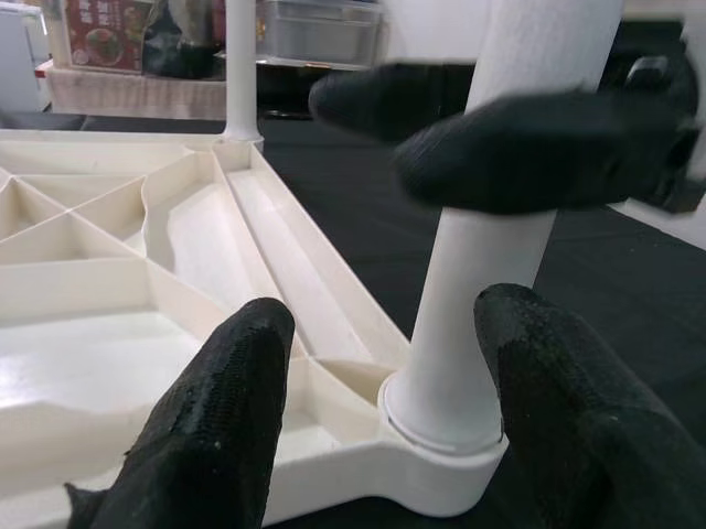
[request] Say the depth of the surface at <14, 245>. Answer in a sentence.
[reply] Seen from the camera, the surface at <14, 245> lies at a depth of 27.4 centimetres.
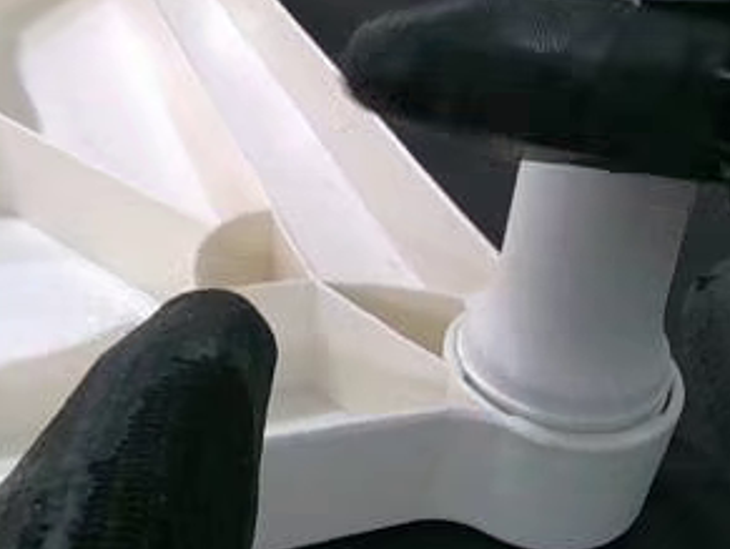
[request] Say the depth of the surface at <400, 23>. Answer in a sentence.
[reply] Seen from the camera, the surface at <400, 23> lies at a depth of 19.1 centimetres.
